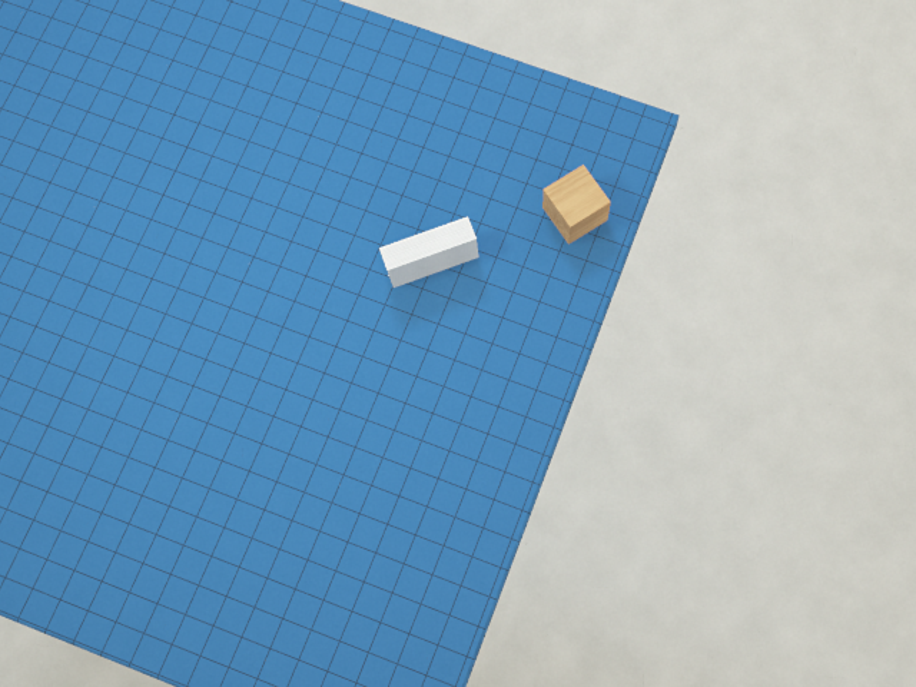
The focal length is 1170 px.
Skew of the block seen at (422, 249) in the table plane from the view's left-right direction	20°
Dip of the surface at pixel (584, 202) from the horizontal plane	0°
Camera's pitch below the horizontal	74°
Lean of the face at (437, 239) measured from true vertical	90°
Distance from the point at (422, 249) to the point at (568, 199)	13.4 centimeters
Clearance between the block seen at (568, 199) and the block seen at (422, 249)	7.1 centimeters
